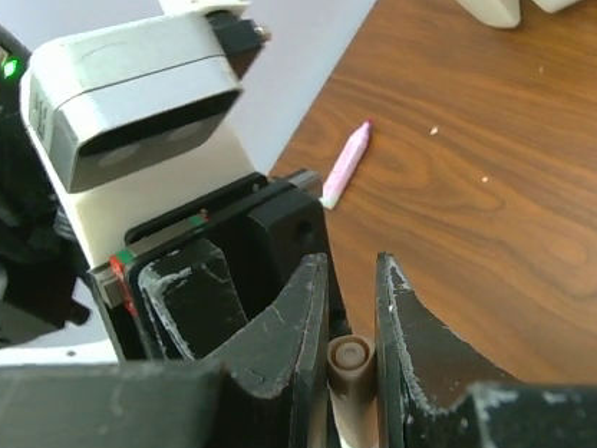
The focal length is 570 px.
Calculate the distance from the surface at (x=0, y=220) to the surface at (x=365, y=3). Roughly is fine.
Roughly 59 centimetres
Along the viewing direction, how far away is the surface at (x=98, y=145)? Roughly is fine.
Roughly 12 centimetres
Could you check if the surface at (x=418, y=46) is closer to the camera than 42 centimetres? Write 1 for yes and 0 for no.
0
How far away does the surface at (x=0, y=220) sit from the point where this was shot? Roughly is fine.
Roughly 21 centimetres
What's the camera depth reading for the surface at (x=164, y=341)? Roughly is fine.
Roughly 16 centimetres
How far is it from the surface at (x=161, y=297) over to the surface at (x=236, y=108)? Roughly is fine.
Roughly 57 centimetres
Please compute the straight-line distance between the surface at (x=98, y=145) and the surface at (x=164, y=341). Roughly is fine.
Roughly 6 centimetres
